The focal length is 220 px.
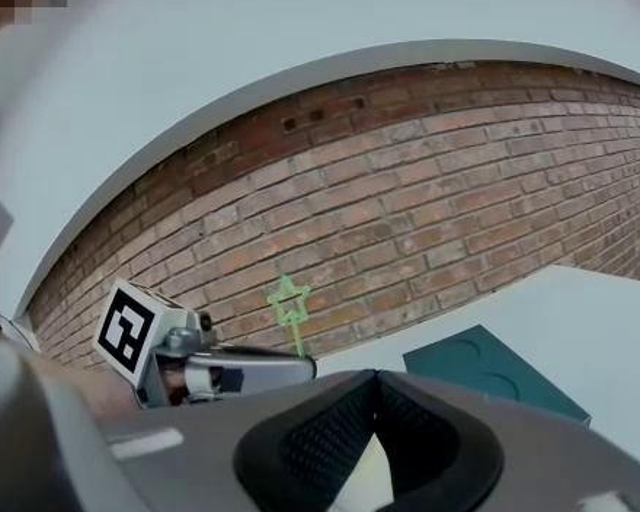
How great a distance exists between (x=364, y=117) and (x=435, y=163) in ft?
0.745

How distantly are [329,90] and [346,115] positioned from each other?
93 mm

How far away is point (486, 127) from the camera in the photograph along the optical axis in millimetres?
461

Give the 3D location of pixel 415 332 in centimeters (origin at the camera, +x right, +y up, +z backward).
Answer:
(24.1, -20.1, -51.2)

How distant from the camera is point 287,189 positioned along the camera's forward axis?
0.575 m

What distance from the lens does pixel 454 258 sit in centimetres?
51.3

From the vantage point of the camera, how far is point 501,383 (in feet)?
0.576

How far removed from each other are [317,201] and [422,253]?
0.305 meters

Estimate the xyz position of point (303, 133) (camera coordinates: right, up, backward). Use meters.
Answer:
(-0.055, 0.324, -0.555)

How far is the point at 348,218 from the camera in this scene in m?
0.554

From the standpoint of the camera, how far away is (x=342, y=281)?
57.1 centimetres

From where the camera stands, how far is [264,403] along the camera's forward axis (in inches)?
2.92

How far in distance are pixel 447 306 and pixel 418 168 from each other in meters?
0.389

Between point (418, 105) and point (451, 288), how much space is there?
1.711ft

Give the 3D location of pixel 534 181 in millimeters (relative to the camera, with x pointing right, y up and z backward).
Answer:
(626, 243, -444)

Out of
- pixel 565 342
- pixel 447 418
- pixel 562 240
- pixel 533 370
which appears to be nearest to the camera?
pixel 447 418

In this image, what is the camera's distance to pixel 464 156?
48.4 centimetres

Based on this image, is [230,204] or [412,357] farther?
[230,204]

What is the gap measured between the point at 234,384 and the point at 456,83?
0.811m

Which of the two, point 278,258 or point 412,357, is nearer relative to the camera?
point 412,357

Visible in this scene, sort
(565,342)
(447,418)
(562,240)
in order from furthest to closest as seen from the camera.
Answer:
(562,240) > (565,342) > (447,418)

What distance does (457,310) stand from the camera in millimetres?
513

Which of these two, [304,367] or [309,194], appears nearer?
[304,367]
